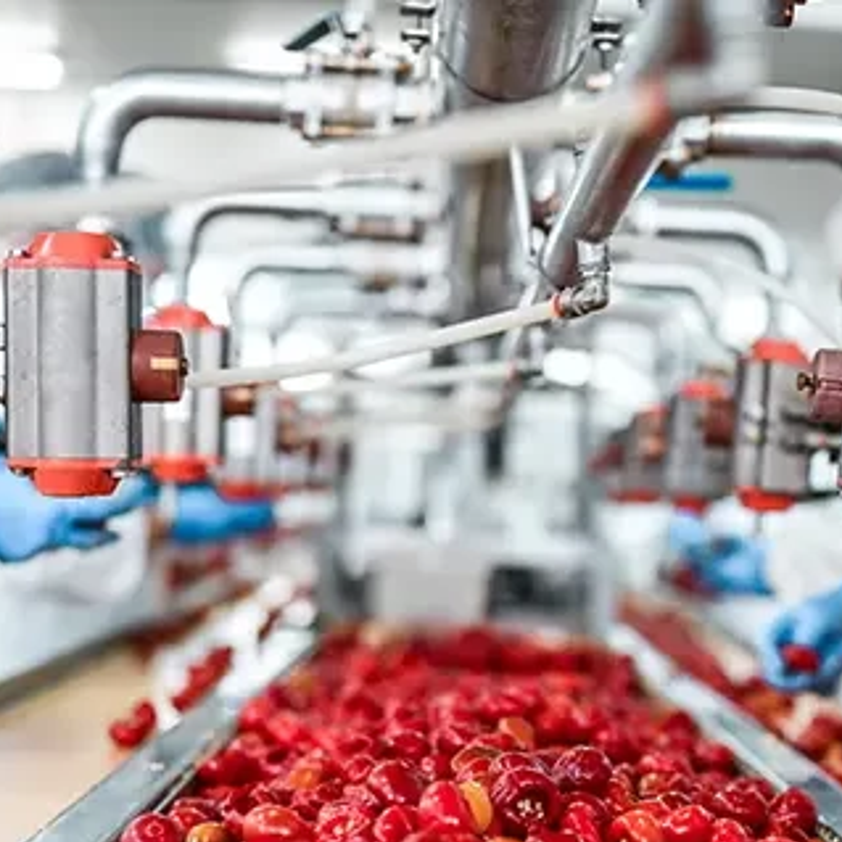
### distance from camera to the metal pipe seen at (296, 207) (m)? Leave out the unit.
2.15

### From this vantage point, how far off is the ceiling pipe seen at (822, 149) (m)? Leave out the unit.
1.83

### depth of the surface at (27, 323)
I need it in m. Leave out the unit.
1.31

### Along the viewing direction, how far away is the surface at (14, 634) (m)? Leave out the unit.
2.42

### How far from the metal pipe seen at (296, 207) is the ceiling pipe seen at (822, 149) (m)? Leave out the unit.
0.56

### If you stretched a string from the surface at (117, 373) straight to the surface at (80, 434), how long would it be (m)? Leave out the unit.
0.04

